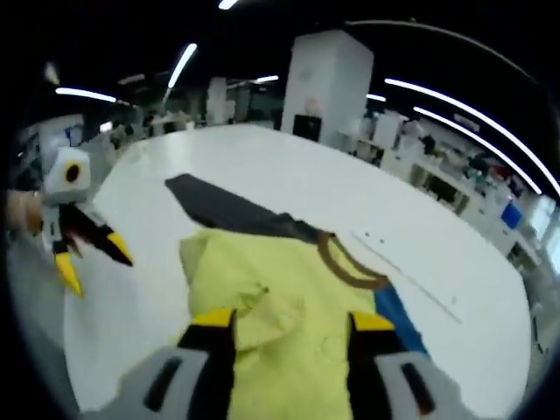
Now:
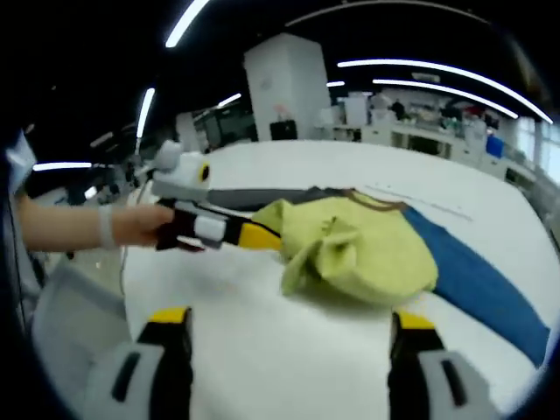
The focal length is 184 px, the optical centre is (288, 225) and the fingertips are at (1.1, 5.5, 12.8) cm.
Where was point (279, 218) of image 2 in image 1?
[197, 262]
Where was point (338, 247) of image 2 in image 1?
[239, 351]
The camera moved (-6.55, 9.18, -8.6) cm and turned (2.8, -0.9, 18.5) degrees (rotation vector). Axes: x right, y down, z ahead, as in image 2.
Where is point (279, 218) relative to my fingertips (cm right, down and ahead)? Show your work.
In image 1: (197, 262)
Lens distortion: small
With the camera's turn undone = (197, 262) rotated by (-2.8, 0.9, -18.5) degrees = (217, 298)
Disparity in y = 298 − 218 = 80 px
Pixels from centre = 298 − 225 = 73 px
Depth = (focal length × move down − pixels from centre × move ahead) ÷ disparity = (184 × 9.18 − 73 × (-8.6)) ÷ 80 = (1689.12 − (-627.8)) ÷ 80 = 2316.92 ÷ 80 = 29.0 cm
Right of the camera = (x − centre x) × depth ÷ focal length = (279 − 288) × 29.0 ÷ 184 = -1.4 cm
Down from the camera = (y − centre y) × depth ÷ focal length = (218 − 225) × 29.0 ÷ 184 = -1.1 cm
From the fingertips = (right, down, depth) − fingertips = (-1.4, -1.1, 29.0) − (1.1, 5.5, 12.8) = (-2.5, -6.6, 16.2) cm
Between the fingers? no
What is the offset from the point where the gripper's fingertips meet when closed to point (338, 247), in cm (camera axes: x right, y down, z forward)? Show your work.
In image 1: (239, 351)
Lens distortion: too large to triangulate
Estimated depth ≈ 20.5 cm
Right of the camera = (x − centre x) × depth ÷ focal length = (338 − 288) × 20.5 ÷ 184 = 5.6 cm
Down from the camera = (y − centre y) × depth ÷ focal length = (247 − 225) × 20.5 ÷ 184 = 2.5 cm
From the fingertips = (right, down, depth) − fingertips = (5.6, 2.5, 20.5) − (1.1, 5.5, 12.8) = (4.5, -3.0, 7.7) cm
Between the fingers? no
